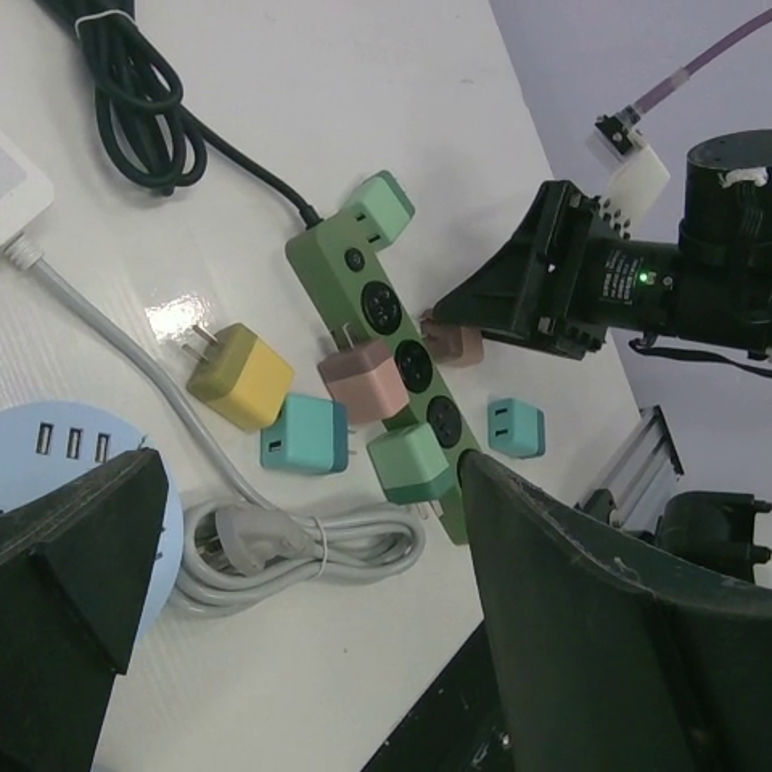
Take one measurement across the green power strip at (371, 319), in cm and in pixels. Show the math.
True size ≈ 18.3 cm
Opposite edges: (318, 226), (456, 467)
Size in pixels = √((456 - 318)² + (467 - 226)²) = 278 px
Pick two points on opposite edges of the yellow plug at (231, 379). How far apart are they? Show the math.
True size ≈ 4.4 cm
Opposite edges: (211, 408), (260, 340)
Size in pixels = √((260 - 211)² + (408 - 340)²) = 84 px
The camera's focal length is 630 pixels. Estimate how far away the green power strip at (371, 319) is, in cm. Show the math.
Distance = focal length · true size / size in pixels = 630 · 18.3 / 278 = 41.5 cm
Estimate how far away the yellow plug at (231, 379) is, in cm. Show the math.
Distance = focal length · true size / size in pixels = 630 · 4.4 / 84 = 33.0 cm
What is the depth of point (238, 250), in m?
0.373
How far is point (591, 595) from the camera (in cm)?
7.3
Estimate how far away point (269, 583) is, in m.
0.309
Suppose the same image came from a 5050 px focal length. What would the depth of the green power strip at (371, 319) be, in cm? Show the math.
Distance = focal length · true size / size in pixels = 5050 · 18.3 / 278 = 332.4 cm
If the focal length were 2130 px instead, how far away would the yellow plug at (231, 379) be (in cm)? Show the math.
Distance = focal length · true size / size in pixels = 2130 · 4.4 / 84 = 111.6 cm
